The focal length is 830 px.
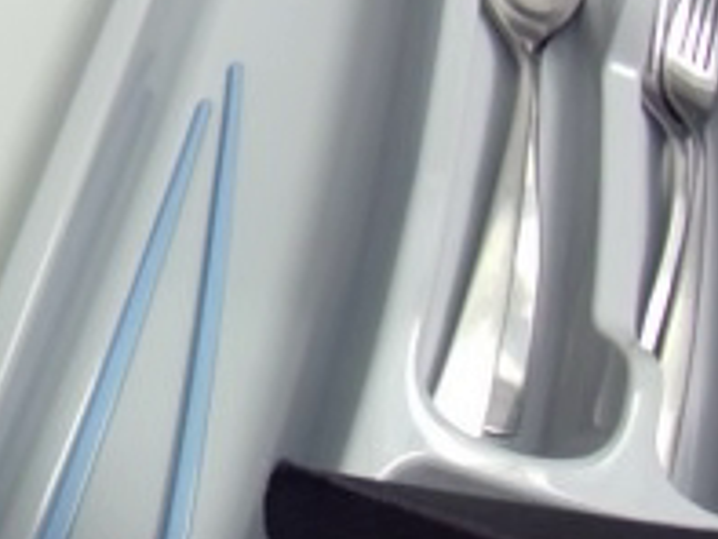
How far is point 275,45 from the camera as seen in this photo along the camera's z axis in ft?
0.863

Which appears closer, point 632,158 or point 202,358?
point 202,358

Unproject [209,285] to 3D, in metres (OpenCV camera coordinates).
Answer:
(-0.041, 0.004, 0.223)

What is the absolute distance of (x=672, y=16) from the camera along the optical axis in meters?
0.291

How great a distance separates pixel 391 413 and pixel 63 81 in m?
0.148

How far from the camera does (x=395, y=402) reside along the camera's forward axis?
0.178 meters

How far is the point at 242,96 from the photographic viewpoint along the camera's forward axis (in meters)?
0.252

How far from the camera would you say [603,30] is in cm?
26.7

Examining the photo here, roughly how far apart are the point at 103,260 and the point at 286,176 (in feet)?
0.203

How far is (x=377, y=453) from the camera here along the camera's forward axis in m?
0.174

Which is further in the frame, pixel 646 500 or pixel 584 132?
pixel 584 132

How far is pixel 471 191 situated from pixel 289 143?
0.058 meters

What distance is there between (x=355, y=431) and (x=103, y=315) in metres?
0.080

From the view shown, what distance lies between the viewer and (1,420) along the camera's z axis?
16.6 centimetres

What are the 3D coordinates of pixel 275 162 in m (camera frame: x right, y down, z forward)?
(-0.024, -0.032, 0.246)

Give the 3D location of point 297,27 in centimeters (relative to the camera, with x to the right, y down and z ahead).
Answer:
(-1.7, -7.9, 26.8)

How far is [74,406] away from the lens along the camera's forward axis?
7.96 inches

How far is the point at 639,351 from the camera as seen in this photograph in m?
0.203

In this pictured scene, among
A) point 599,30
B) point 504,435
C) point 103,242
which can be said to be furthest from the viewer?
point 599,30

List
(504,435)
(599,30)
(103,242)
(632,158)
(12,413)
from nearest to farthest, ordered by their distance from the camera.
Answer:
(12,413)
(103,242)
(504,435)
(632,158)
(599,30)

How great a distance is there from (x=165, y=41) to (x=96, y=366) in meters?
0.092

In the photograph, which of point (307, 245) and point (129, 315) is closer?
point (129, 315)

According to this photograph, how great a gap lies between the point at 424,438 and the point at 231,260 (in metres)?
0.083
